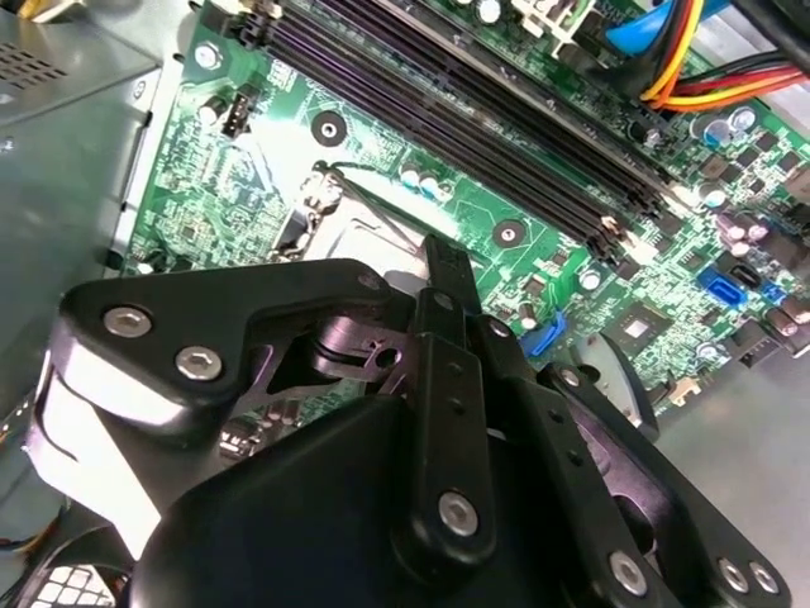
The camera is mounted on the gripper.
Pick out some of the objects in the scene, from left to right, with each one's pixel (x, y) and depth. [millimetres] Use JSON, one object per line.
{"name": "silver metal computer case", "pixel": [74, 96], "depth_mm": 127}
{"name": "green motherboard", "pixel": [211, 200], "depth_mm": 186}
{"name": "blue plastic connector", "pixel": [534, 343], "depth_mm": 202}
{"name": "blue plastic connector", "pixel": [635, 37], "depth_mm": 127}
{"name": "black cable", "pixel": [657, 50], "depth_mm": 113}
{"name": "black cable", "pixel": [668, 33], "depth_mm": 109}
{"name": "blue plastic connector", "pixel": [713, 280], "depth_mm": 190}
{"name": "blue plastic connector", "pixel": [771, 291], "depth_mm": 189}
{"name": "black cable", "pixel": [776, 58], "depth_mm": 113}

